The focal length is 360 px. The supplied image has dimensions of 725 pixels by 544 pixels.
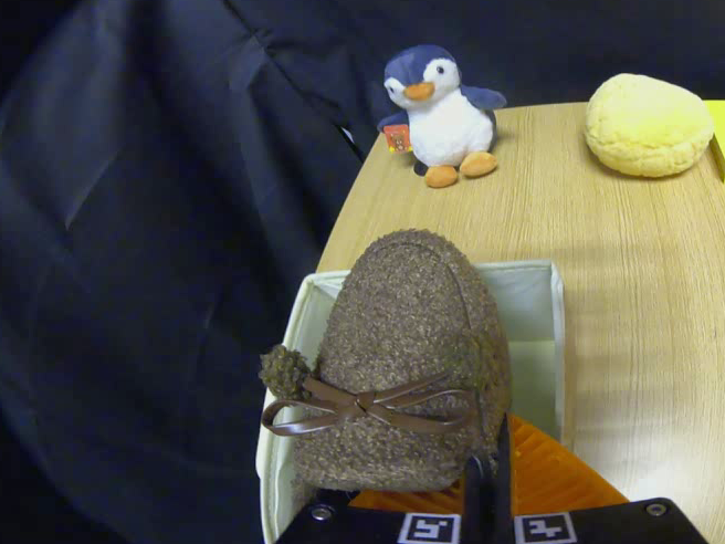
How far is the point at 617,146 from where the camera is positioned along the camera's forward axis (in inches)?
12.67

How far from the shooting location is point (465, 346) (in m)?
0.122

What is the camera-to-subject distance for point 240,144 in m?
0.847

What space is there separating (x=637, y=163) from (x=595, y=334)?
0.809 feet

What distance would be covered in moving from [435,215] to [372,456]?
0.452 metres

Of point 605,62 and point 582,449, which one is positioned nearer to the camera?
point 582,449

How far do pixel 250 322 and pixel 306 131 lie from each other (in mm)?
564

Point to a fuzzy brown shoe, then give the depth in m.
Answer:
(408,357), 0.124 m

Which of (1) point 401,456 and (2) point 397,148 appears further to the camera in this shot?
(2) point 397,148

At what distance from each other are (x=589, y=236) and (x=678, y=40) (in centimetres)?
48.2

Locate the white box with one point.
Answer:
(546, 323)

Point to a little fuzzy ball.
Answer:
(284, 373)

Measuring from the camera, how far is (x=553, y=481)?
0.257ft

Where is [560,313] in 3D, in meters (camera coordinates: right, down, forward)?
(0.106, 0.027, 0.175)

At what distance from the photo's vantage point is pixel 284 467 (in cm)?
23.2

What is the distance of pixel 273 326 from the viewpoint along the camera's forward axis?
934mm

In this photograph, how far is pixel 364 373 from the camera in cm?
12.7

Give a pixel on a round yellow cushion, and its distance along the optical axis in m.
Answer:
[650,125], 0.281 m

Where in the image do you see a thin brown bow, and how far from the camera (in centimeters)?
(368,405), 11.4 centimeters

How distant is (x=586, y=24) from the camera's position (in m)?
0.399

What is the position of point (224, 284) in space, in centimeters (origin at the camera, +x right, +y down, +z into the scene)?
(-33.8, 3.3, 83.5)

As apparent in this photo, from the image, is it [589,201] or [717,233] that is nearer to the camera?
[717,233]

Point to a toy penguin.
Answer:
(442, 115)
